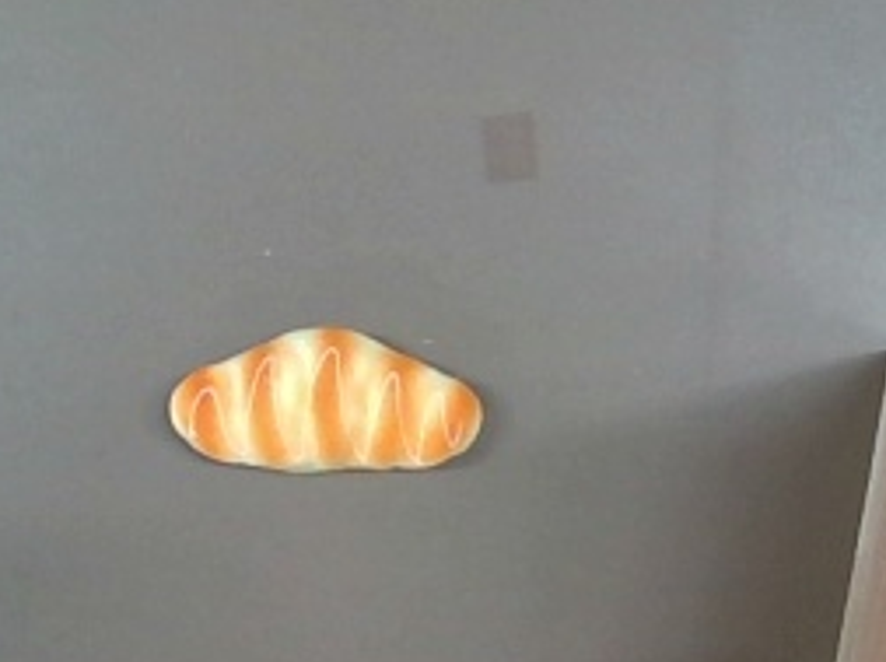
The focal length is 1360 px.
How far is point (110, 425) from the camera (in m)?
0.620
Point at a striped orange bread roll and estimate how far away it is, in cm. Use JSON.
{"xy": [313, 397], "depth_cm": 58.3}
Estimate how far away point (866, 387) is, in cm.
61.9
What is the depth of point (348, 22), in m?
0.605
